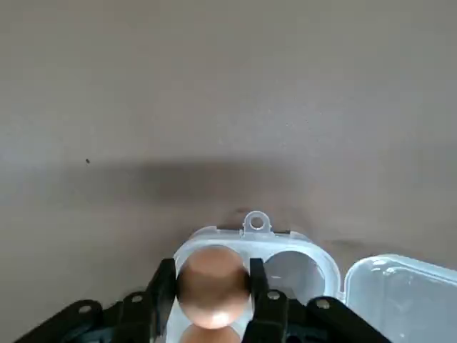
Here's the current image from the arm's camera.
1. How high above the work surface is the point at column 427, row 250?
0.0 inches
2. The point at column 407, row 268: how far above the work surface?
1.4 inches
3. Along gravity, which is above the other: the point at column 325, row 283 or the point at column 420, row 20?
The point at column 325, row 283
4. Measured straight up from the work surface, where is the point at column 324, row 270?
1.0 inches
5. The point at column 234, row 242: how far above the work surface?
1.2 inches
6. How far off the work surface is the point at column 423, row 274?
1.5 inches
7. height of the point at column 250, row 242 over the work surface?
1.2 inches
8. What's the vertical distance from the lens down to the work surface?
7.6 inches
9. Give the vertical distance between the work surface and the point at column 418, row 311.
1.4 inches
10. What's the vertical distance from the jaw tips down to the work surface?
1.6 inches
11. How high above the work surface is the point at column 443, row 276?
1.5 inches
